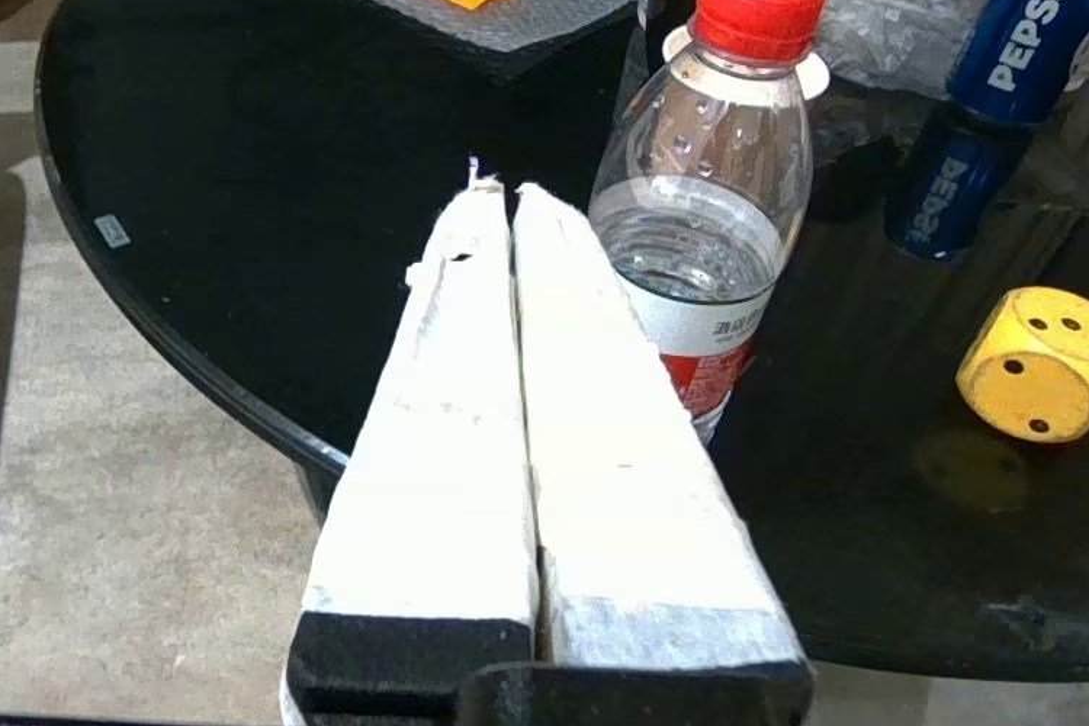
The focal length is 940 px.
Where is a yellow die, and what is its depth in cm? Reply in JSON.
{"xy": [1046, 365], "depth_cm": 38.0}
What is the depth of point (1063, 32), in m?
0.56
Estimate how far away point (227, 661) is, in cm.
74.8
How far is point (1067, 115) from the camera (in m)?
0.62
